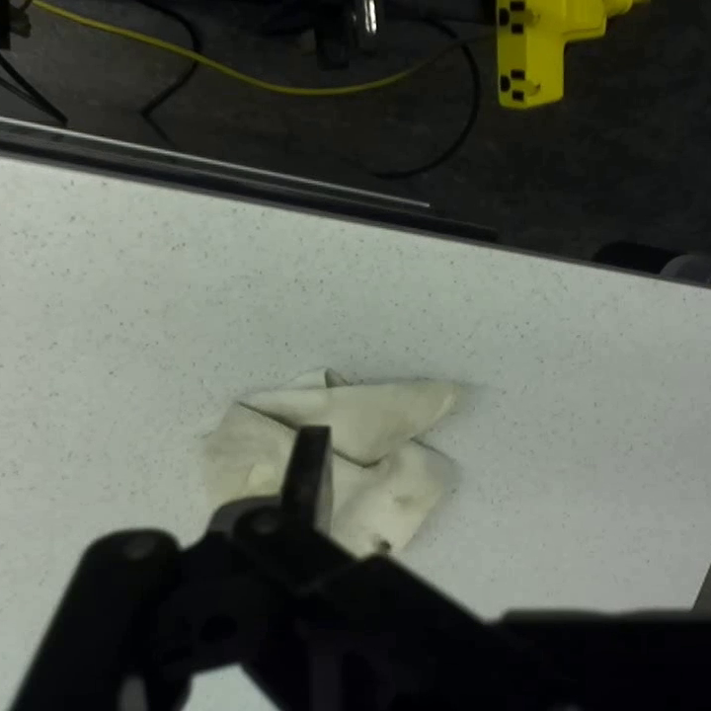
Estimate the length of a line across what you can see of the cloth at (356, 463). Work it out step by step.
True span ≈ 16.7 cm
Edges: (206, 449), (452, 473)
Apparent span = √((452 - 206)² + (473 - 449)²) = 247 px
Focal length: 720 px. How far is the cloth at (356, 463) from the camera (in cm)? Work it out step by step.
Distance from the camera = focal length × true span / apparent span = 720 × 16.7 / 247 = 48.7 cm
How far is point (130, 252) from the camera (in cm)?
40.9
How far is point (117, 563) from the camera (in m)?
0.104
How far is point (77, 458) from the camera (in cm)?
44.3
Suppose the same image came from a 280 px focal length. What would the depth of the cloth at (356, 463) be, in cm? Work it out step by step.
Distance from the camera = focal length × true span / apparent span = 280 × 16.7 / 247 = 18.9 cm
